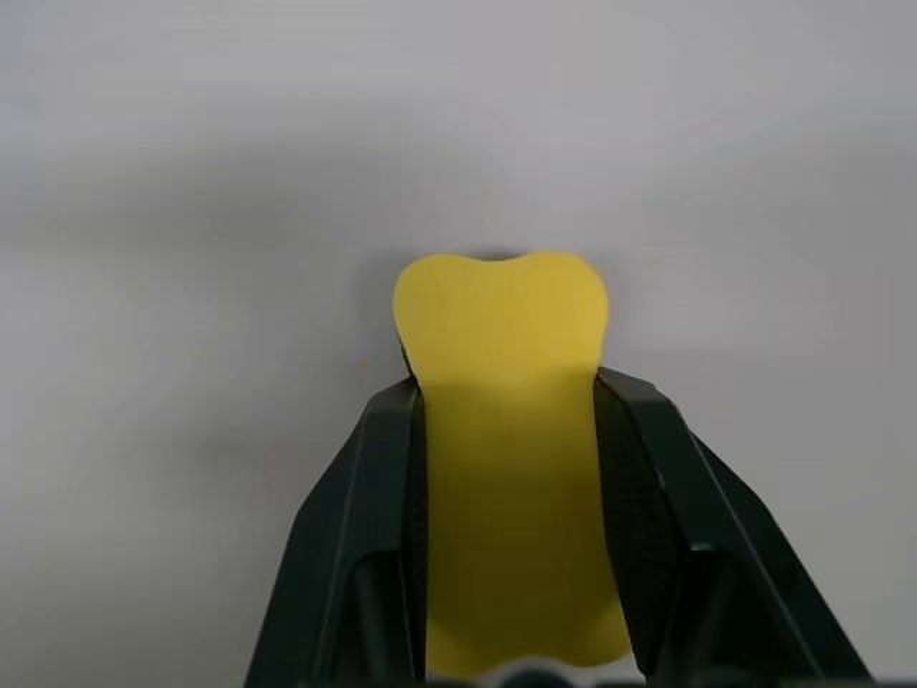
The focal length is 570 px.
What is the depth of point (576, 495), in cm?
8.6
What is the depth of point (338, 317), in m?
0.111
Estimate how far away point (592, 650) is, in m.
0.081
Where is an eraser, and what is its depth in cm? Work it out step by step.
Pixel: (503, 430)
Edges: (497, 262), (532, 657)
Size in pixels = √((532 − 497)² + (657 − 262)²) = 397 px
True size ≈ 6.2 cm
Depth = focal length × true size / size in pixels = 570 × 6.2 / 397 = 8.9 cm
